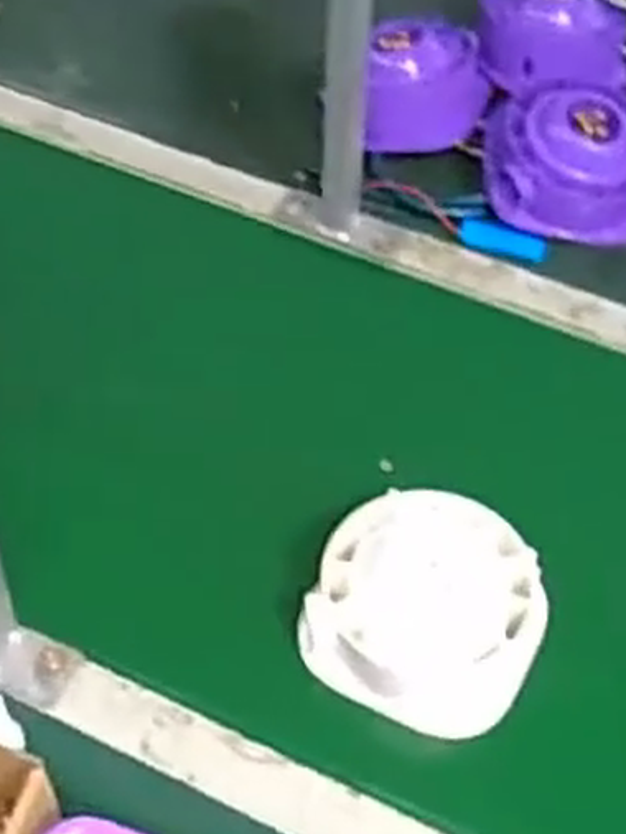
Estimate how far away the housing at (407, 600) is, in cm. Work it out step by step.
Edge pixels: (320, 557), (536, 660)
True span ≈ 14.7 cm
Apparent span = √((536 - 320)² + (660 - 557)²) = 239 px
Focal length ≈ 1250 px
Depth = focal length · true span / apparent span = 1250 · 14.7 / 239 = 76.9 cm
